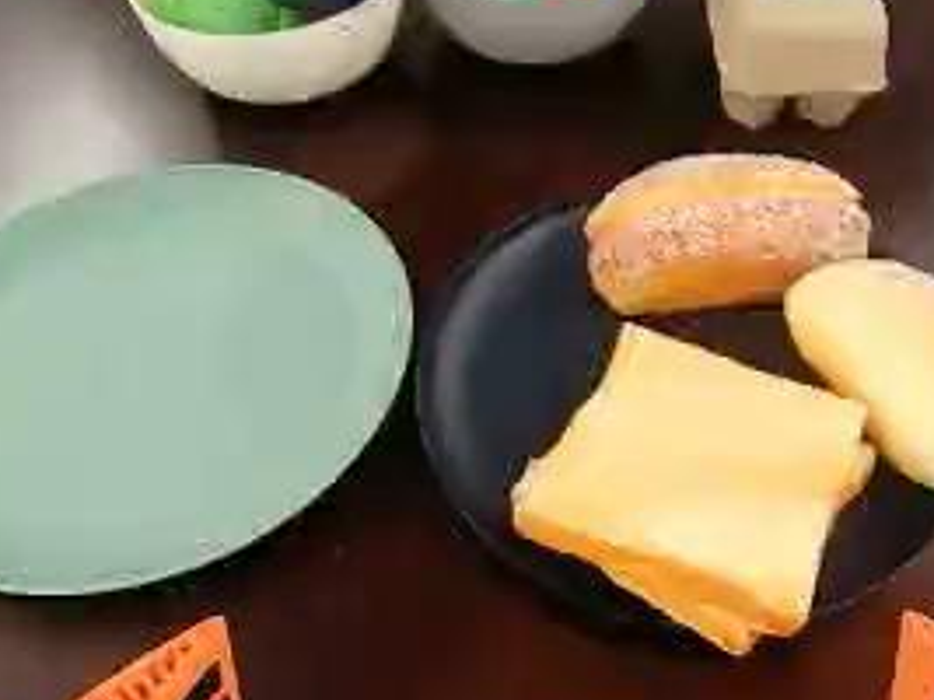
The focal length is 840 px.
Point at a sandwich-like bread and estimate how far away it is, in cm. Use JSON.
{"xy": [690, 477], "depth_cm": 31.7}
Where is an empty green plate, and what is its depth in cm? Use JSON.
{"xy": [134, 386], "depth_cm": 38.9}
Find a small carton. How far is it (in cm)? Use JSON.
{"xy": [795, 12], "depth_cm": 46.4}
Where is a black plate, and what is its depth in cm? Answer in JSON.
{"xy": [470, 477], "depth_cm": 35.8}
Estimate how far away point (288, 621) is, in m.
0.338
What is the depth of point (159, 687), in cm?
15.0
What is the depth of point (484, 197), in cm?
47.8
